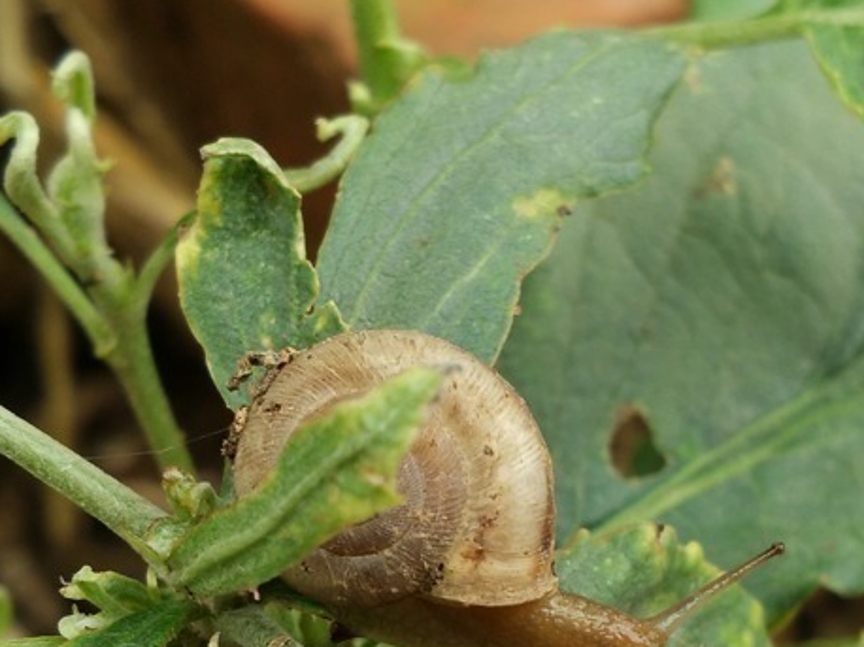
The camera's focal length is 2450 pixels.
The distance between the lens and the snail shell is 10.9cm.
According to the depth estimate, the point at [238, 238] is 11.0cm from the camera.
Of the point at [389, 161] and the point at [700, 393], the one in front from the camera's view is the point at [389, 161].
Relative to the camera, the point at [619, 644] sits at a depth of 11.6cm.
